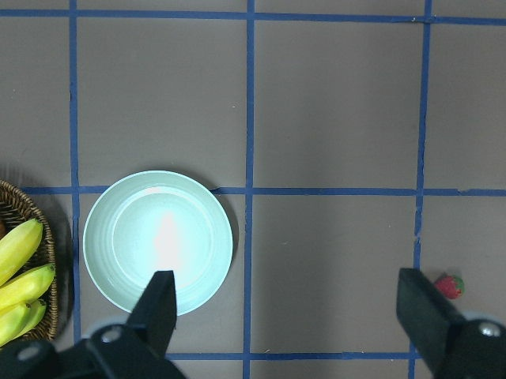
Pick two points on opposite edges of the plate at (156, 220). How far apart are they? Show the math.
Actual size ≈ 19.6 cm
Edge pixels: (83, 237), (231, 246)
Size in the image = sqrt((231 - 83)^2 + (246 - 237)^2) = 148 px
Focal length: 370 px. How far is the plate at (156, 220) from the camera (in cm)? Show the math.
Distance = focal length * actual size / size in the image = 370 * 19.6 / 148 = 49.0 cm
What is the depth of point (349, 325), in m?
0.53
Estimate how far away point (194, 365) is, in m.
0.52
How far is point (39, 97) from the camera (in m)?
0.50
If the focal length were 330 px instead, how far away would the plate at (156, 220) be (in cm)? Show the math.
Distance = focal length * actual size / size in the image = 330 * 19.6 / 148 = 43.7 cm
